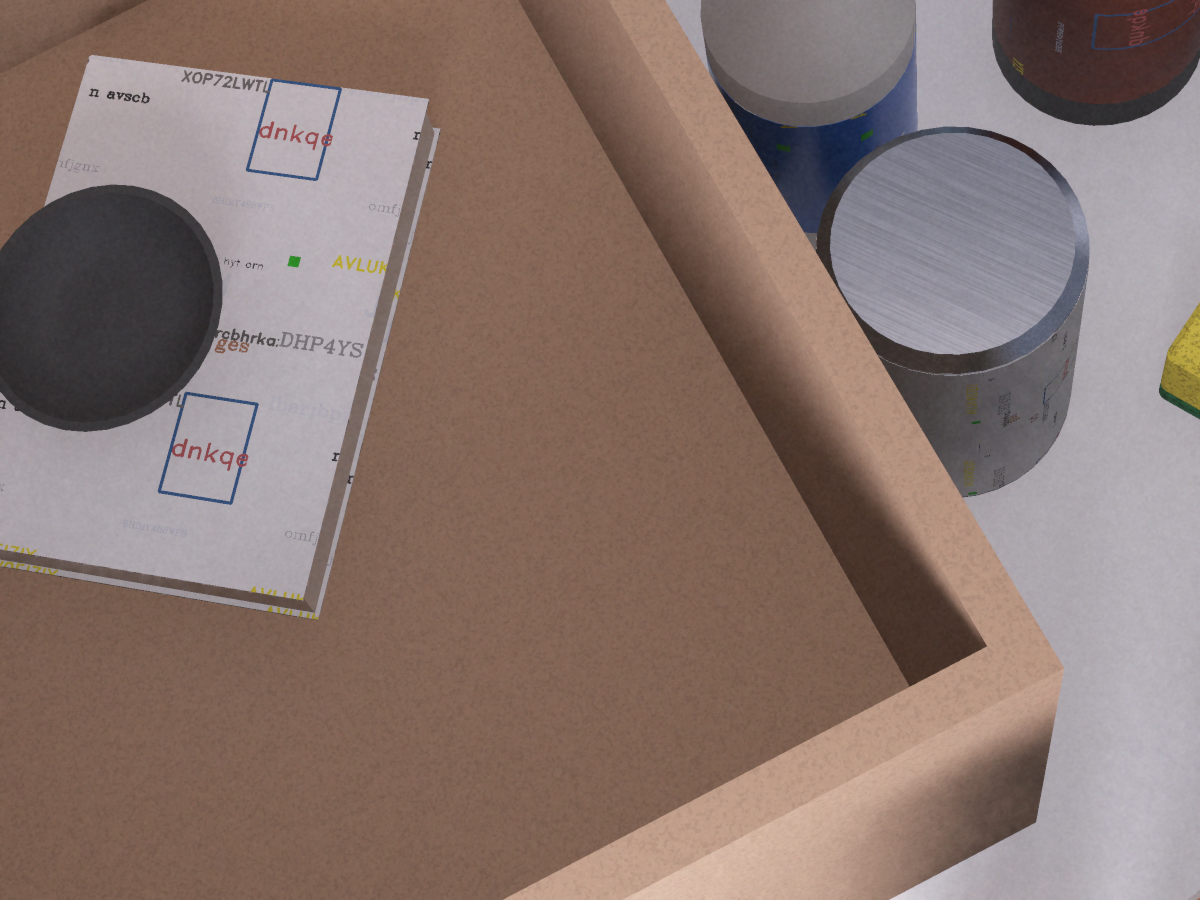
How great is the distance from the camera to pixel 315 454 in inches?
31.19

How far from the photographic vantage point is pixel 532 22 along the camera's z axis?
85.6 centimetres

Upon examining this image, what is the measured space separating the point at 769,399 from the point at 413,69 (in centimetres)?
19.2

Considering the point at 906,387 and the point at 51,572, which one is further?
the point at 51,572

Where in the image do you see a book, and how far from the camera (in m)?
(276, 356), 0.805 m

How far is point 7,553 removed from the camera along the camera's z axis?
0.806 metres

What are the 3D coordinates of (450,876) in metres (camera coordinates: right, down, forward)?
(-0.044, 0.126, 0.764)

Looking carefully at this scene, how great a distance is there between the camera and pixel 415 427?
2.674ft

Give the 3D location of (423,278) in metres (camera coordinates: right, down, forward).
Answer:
(-0.057, -0.055, 0.833)

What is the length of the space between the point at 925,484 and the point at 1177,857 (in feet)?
0.631

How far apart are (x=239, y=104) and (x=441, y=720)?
21.4 centimetres

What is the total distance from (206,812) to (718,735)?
15.7 cm

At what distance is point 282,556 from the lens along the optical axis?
2.565 ft

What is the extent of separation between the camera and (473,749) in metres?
0.776

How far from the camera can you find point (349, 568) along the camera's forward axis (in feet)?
2.629

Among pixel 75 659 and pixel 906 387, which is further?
pixel 75 659

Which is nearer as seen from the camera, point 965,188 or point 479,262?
point 965,188

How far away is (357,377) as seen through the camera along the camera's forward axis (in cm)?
79.9
